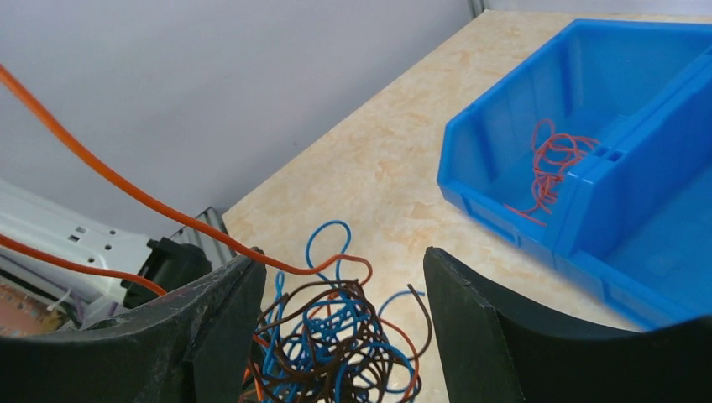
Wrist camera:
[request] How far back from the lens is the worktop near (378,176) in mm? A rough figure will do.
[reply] Seen from the camera, the worktop near (378,176) lies at a depth of 560 millimetres.
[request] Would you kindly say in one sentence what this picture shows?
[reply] It shows a gripper's dark fingers over a tangled bunch of colourful cables on a light wood-look surface, with blue open containers beside it.
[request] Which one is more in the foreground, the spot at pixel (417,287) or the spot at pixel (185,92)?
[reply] Of the spot at pixel (417,287) and the spot at pixel (185,92), the camera is closer to the spot at pixel (417,287).
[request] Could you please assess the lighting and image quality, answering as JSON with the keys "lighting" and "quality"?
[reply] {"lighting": "adequate, with the gripper fingers looking very dark", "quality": "slightly soft, but the main objects are easy to make out"}
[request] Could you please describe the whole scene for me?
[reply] A tangle of blue, black and orange cables sits near the bottom of the view, between two dark gripper fingers, on a light wood-look surface. To the right are blue open containers, one of which holds a coil of red or orange cable. A plain grey surface fills the upper left, and part of some white and black equipment can be seen at the left edge.
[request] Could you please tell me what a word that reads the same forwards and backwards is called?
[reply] It is called a palindrome.
